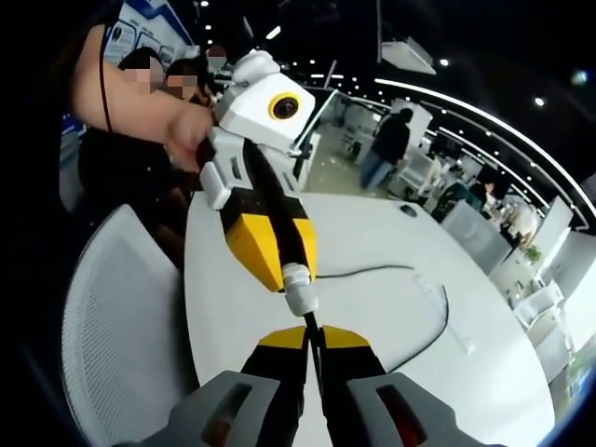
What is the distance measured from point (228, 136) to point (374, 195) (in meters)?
3.277

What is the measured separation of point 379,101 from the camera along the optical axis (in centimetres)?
426.3

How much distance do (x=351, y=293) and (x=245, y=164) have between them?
0.358m

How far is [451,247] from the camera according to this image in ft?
2.599

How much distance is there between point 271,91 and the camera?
12.7 centimetres

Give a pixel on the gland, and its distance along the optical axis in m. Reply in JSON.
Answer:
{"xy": [300, 284], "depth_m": 0.119}

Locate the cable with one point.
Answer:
[311, 328]

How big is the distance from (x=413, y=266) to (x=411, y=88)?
4887mm

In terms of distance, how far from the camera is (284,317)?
0.325 m

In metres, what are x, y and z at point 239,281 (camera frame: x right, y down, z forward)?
(-0.129, 0.096, 0.354)

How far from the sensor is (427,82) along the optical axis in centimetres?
276.9

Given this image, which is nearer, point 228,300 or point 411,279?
point 228,300

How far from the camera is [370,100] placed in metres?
4.301

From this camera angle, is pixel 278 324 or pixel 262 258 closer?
pixel 262 258

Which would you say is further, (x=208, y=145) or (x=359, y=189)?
(x=359, y=189)

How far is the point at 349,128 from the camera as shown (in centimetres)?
443.8

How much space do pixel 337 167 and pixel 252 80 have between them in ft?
12.621

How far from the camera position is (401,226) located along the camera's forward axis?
29.89 inches

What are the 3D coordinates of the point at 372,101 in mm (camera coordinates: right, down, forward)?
(1793, -3563, 4297)
